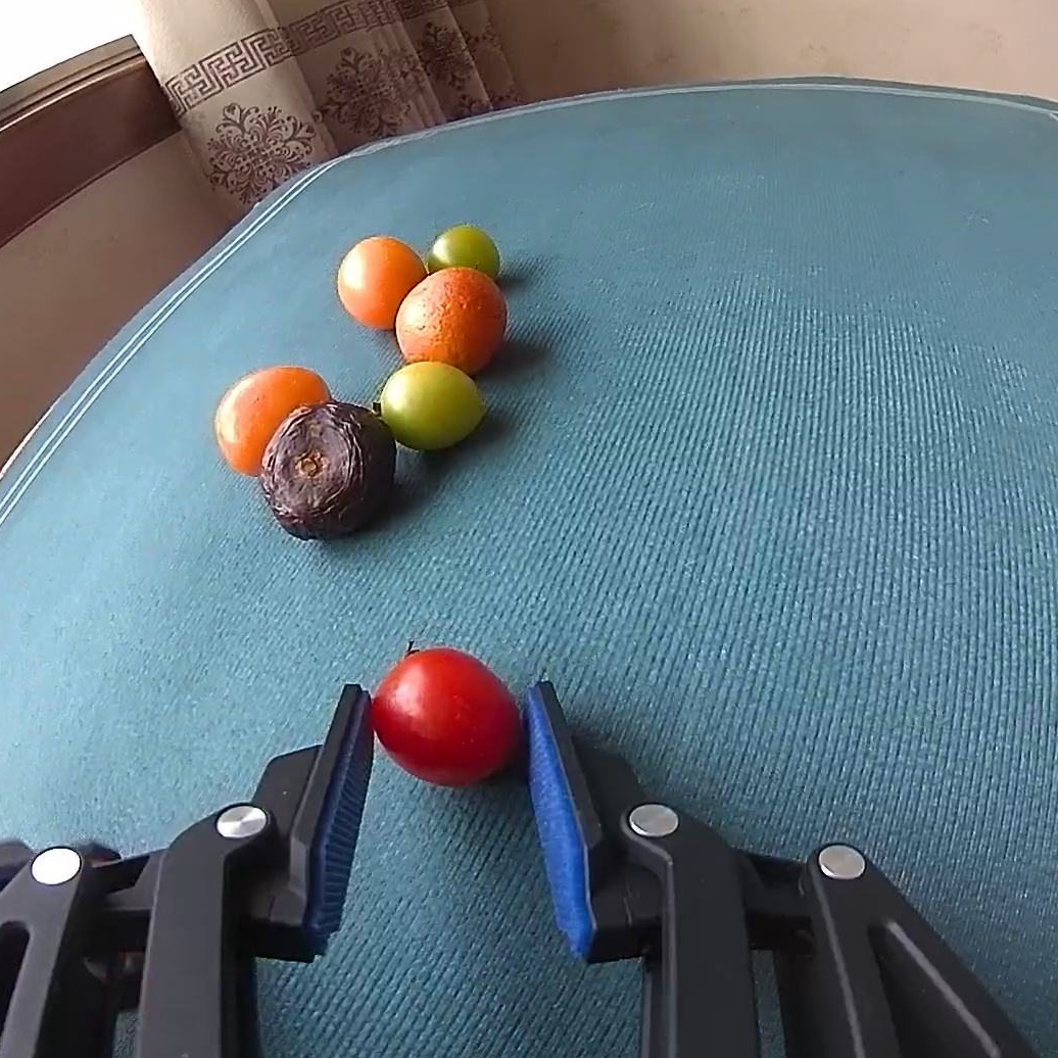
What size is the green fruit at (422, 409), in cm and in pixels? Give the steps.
Real span ≈ 2.8 cm
Endpoints: (391, 429), (470, 379)
Apparent span = √((470 - 391)² + (429 - 379)²) = 93 px
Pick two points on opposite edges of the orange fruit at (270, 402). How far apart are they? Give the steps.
Real span ≈ 3.9 cm
Endpoints: (223, 452), (303, 368)
Apparent span = √((303 - 223)² + (452 - 368)²) = 116 px
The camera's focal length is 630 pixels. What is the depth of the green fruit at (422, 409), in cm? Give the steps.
Distance = focal length · real span / apparent span = 630 · 2.8 / 93 = 19.0 cm
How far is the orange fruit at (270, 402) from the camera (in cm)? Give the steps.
Distance = focal length · real span / apparent span = 630 · 3.9 / 116 = 21.2 cm
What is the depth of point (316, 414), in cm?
18.0
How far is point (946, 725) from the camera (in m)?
0.092
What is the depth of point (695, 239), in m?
0.225
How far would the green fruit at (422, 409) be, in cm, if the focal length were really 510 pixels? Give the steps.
Distance = focal length · real span / apparent span = 510 · 2.8 / 93 = 15.4 cm
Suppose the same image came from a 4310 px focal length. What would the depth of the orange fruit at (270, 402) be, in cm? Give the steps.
Distance = focal length · real span / apparent span = 4310 · 3.9 / 116 = 144.9 cm
